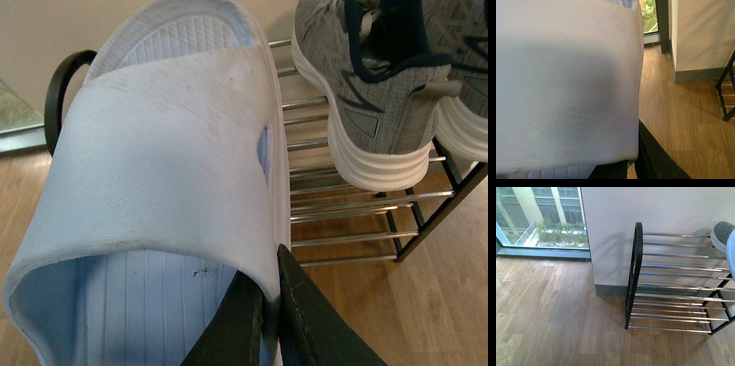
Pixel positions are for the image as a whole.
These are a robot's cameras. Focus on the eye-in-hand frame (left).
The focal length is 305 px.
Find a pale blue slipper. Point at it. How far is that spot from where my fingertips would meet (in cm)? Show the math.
Where the fingertips would meet: pixel (268, 254), depth ≈ 10.0 cm
Pale blue slipper: pixel (168, 168), depth ≈ 7.9 cm
Ahead = object depth − fingertip depth = 7.9 − 10.0 = -2.1 cm
Right of the fingertips ≈ -2.7 cm
Down from the fingertips ≈ -2.7 cm
Distance = √(ahead² + right² + down²) = √((-2.1)² + (-2.7)² + (-2.7)²) = 4.4 cm
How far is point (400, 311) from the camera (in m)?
0.588
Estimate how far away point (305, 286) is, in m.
0.075
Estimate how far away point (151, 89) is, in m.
0.095
